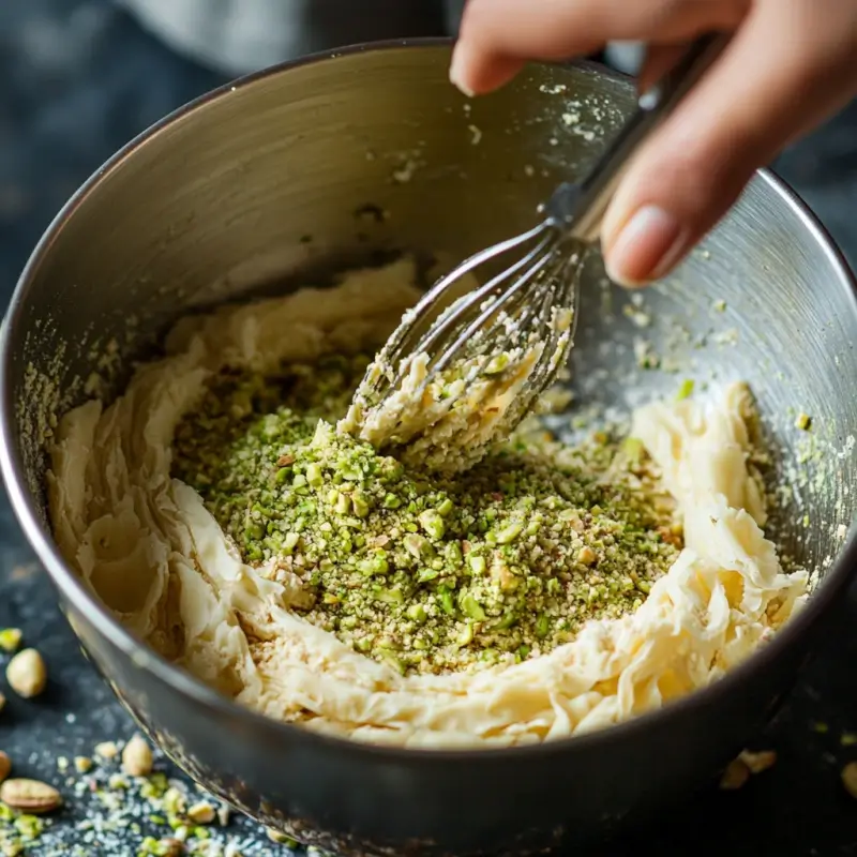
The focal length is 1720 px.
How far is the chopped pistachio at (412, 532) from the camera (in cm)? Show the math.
Edges: (175, 440), (649, 594)
Physical span ≈ 13.8 cm
Apparent span = √((649 − 175)² + (594 − 440)²) = 498 px
Distance = focal length × physical span ÷ apparent span = 1720 × 13.8 ÷ 498 = 47.7 cm
